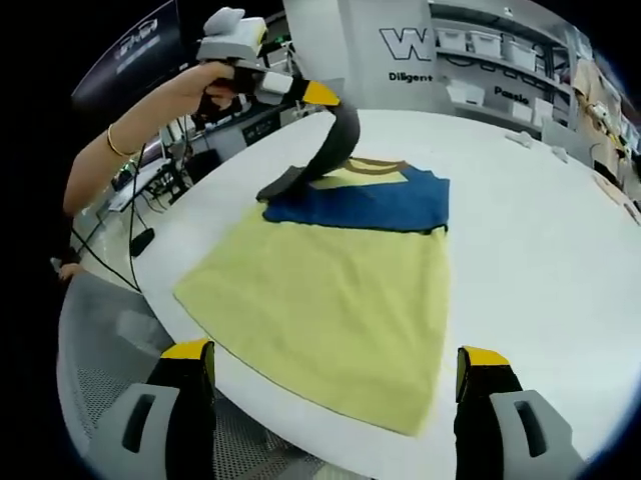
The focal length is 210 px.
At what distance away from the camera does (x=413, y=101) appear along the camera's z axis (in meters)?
1.93

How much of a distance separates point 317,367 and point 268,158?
0.59m

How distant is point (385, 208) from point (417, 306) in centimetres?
16.2

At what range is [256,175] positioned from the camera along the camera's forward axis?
1.647 ft

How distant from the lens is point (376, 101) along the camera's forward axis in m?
2.12

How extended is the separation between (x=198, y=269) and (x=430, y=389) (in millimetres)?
349

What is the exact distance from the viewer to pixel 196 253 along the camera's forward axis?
1.070 feet

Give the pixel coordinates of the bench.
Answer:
(521, 230)

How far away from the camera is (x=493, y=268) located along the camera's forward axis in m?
0.20

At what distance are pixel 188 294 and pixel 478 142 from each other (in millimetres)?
821

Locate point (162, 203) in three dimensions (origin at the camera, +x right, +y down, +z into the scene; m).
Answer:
(-2.833, -0.789, 2.633)

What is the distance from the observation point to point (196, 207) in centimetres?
46.2

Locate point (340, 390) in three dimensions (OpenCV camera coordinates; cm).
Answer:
(0.7, 12.2, 15.5)

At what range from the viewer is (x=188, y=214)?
17.56 inches

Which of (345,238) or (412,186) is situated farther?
(412,186)

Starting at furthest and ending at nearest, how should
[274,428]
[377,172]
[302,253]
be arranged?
[377,172] > [302,253] > [274,428]

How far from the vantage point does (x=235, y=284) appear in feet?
0.85

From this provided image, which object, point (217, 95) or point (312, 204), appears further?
point (312, 204)
